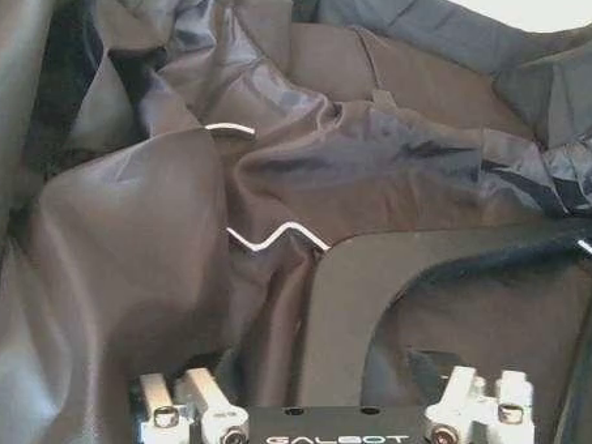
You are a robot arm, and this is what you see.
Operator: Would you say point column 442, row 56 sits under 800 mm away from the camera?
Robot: Yes.
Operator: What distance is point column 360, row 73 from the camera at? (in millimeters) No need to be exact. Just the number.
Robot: 365
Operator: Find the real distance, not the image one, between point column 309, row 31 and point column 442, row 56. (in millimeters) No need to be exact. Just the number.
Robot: 116
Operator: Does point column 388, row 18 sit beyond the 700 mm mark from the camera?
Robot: No.
